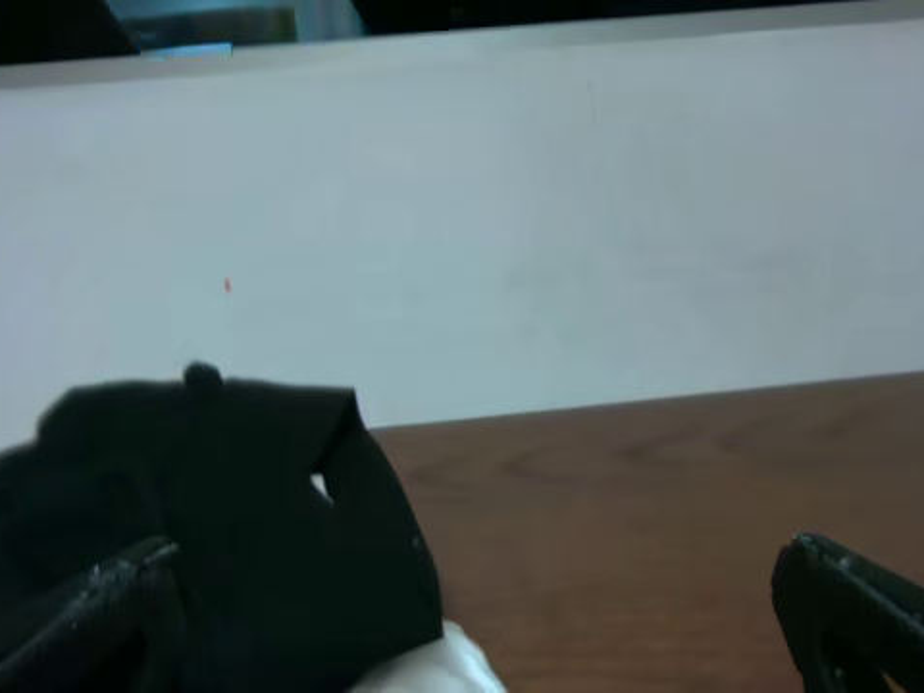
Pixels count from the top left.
Query: Is the gap between the fingertips and the black garment near <193, 509> smaller than 40 centimetres?
Result: Yep
